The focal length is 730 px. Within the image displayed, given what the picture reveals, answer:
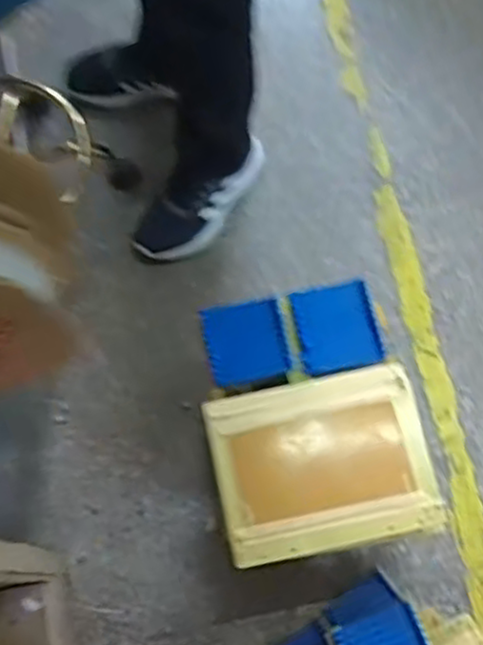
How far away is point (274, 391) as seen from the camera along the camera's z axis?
882 mm

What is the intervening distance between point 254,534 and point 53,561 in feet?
1.137

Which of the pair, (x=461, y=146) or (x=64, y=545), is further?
(x=461, y=146)

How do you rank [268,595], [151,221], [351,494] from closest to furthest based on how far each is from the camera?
1. [351,494]
2. [268,595]
3. [151,221]

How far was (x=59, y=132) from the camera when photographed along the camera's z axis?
1.287m

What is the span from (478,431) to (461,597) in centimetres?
25.2

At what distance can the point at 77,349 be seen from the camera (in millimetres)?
1152

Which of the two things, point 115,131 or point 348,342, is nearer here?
point 348,342

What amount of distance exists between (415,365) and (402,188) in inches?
12.47

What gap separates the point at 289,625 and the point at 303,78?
93.7 cm

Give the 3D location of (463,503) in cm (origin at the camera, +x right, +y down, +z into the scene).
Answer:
(33.8, 27.5, 108.5)

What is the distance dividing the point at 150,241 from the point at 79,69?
0.328 m

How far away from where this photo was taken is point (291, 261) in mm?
1217

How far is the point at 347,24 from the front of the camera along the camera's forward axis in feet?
4.534

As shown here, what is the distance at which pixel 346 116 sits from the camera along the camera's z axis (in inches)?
51.48

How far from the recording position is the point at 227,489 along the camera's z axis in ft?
2.744

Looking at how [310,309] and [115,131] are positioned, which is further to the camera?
[115,131]

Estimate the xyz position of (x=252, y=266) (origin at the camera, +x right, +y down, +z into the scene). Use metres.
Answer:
(0.019, -0.093, 1.215)

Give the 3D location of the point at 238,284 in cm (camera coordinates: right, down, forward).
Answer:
(-0.5, -6.2, 120.1)

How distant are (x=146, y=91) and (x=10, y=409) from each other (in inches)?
22.70

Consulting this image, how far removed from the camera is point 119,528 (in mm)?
1075

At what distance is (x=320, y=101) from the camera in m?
1.324

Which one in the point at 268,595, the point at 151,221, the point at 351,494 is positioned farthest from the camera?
the point at 151,221
